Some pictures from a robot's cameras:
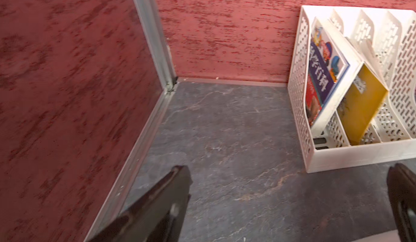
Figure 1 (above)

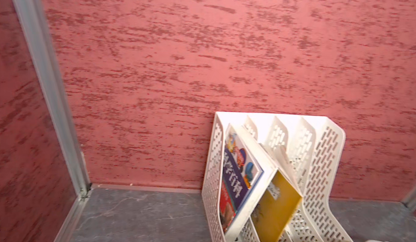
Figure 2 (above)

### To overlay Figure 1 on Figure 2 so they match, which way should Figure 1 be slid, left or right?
Left

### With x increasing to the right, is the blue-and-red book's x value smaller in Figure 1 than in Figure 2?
No

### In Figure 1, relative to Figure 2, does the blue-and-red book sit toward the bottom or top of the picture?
Top

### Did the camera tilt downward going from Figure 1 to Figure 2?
No

